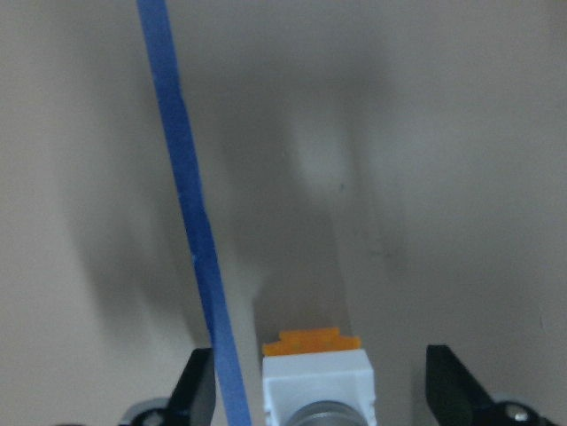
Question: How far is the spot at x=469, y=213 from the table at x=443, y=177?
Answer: 1.8 cm

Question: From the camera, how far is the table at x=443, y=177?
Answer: 15.6 cm

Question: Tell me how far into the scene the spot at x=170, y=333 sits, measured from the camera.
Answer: 16.3 cm

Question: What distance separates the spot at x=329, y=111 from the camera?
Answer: 15.1 cm

